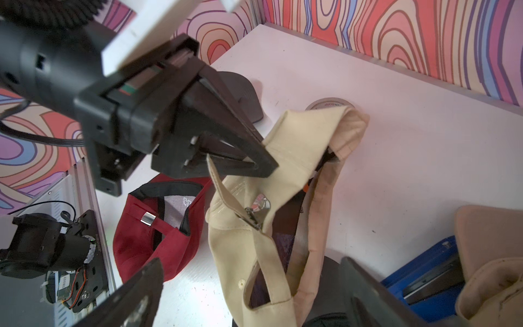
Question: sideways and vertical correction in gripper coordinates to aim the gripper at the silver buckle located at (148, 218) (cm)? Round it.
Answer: 19 to the left, 15 down

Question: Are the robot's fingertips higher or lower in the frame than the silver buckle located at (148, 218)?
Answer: lower

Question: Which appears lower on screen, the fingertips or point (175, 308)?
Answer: point (175, 308)

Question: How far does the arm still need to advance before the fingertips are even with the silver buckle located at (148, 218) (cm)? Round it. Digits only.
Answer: 19

